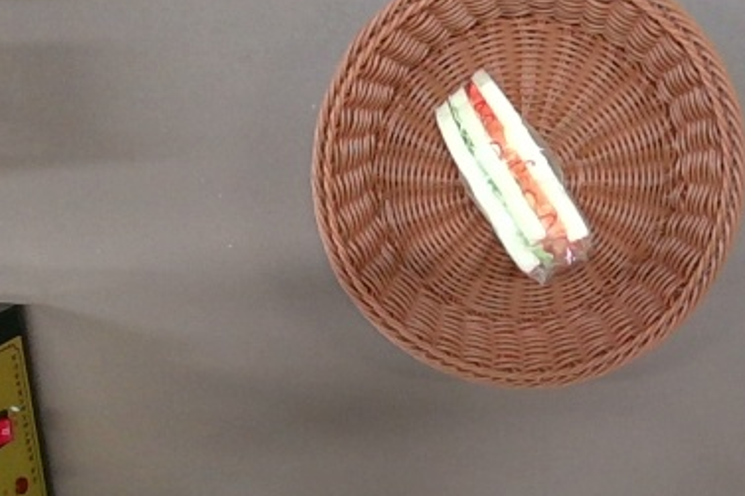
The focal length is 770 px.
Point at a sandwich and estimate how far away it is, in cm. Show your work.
Location: (514, 174)
Opposite edges: (475, 197), (546, 154)
Apparent size = sqrt((546 - 475)^2 + (197 - 154)^2) = 83 px
Real size: about 5.1 cm
Depth = focal length * real size / apparent size = 770 * 5.1 / 83 = 47.3 cm
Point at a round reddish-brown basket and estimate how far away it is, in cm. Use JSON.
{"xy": [396, 228], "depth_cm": 57.2}
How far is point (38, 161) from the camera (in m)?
0.572
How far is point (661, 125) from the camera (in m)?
0.544
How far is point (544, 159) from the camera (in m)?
0.474
